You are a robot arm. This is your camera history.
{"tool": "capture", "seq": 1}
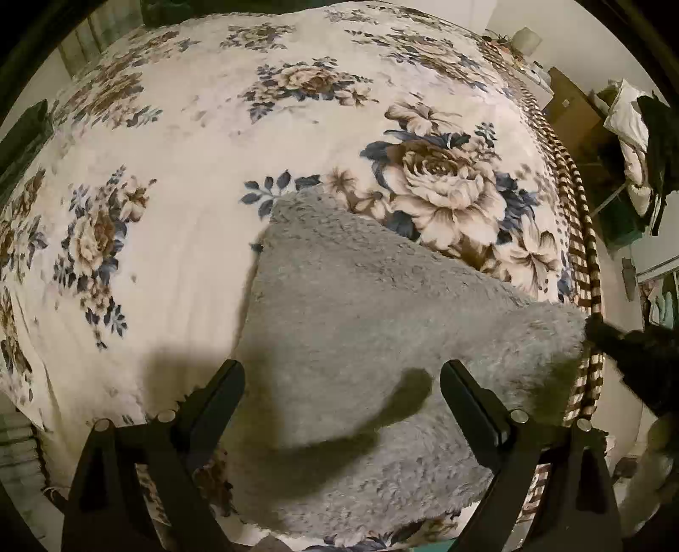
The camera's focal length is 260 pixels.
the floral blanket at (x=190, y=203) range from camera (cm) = 25
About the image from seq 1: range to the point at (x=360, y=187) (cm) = 28
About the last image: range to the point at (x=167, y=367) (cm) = 20
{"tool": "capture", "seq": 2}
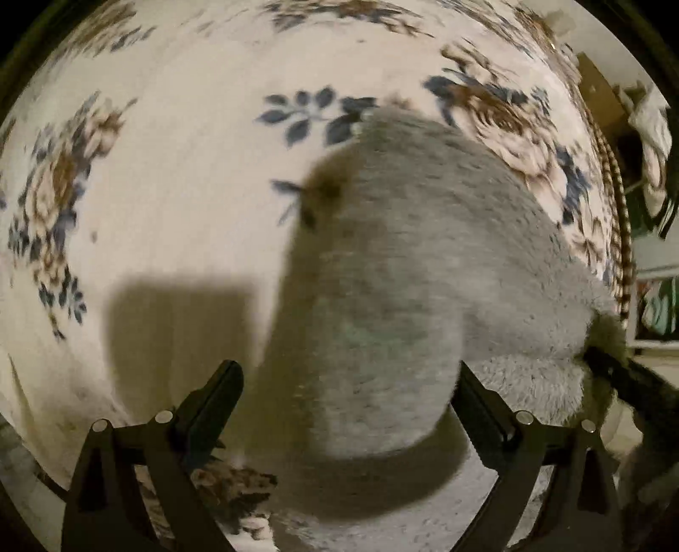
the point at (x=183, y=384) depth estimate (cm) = 13
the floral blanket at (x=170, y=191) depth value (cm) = 13
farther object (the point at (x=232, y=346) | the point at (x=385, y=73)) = point at (x=385, y=73)
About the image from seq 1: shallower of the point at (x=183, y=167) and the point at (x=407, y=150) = point at (x=183, y=167)
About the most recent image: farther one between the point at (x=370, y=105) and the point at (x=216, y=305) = point at (x=370, y=105)
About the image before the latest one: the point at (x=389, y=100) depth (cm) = 34
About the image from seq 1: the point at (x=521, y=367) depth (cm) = 16
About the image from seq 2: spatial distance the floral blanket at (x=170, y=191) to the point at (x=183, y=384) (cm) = 12
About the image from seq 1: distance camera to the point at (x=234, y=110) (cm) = 29
